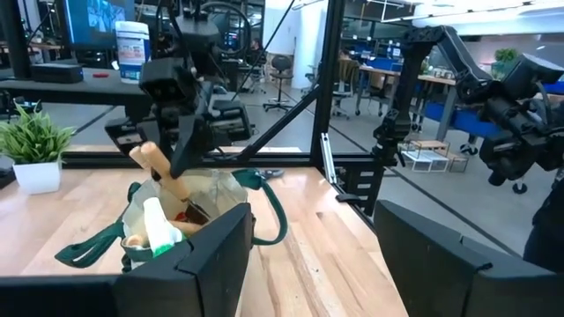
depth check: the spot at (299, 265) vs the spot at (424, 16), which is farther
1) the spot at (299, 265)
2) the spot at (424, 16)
2
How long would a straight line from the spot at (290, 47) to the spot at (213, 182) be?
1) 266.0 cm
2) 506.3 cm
2
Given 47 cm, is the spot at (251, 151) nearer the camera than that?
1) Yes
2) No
2
